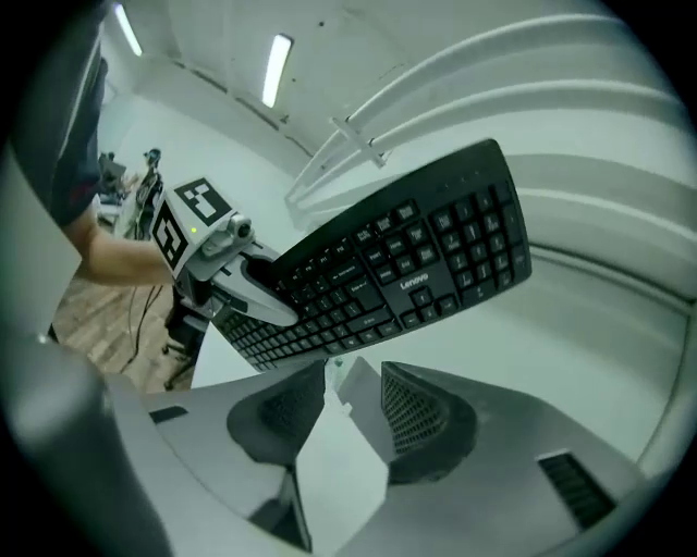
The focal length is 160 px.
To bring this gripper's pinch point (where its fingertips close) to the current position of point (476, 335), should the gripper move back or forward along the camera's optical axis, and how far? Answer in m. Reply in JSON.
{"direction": "forward", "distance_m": 0.448}

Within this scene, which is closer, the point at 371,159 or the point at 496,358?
the point at 496,358

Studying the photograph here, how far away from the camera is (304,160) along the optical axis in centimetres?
250.7

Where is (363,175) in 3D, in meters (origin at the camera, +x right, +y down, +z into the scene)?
(0.111, -0.861, 1.207)

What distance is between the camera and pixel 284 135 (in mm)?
2351

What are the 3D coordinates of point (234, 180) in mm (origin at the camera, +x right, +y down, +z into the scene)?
(-1828, -1615, 2070)

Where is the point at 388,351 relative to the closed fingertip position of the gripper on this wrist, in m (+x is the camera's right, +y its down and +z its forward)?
(0.210, 0.320, 0.711)

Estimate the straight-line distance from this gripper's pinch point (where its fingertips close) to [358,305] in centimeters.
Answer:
7.0

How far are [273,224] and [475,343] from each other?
2.670 metres

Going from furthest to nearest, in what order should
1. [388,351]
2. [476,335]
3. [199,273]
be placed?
[388,351] → [476,335] → [199,273]

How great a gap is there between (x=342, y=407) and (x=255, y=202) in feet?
9.114

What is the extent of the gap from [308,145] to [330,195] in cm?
177.9

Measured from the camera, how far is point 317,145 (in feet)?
7.604

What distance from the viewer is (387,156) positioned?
952 millimetres

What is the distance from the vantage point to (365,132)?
0.769m

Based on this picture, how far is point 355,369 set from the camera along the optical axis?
0.666 metres

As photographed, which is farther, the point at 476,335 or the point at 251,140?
the point at 251,140

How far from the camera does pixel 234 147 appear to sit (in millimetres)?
2015

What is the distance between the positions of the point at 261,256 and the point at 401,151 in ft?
3.919

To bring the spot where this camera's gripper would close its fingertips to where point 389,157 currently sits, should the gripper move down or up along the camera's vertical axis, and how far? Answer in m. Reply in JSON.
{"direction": "up", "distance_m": 0.920}

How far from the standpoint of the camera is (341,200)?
4.989ft

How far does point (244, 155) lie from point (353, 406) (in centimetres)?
354.1

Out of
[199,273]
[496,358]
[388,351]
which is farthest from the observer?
[388,351]

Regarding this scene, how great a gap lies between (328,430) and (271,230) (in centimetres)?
249.2

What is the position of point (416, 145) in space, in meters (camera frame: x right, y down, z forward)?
(0.421, -0.856, 0.820)

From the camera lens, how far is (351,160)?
1048 mm

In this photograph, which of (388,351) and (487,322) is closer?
(487,322)
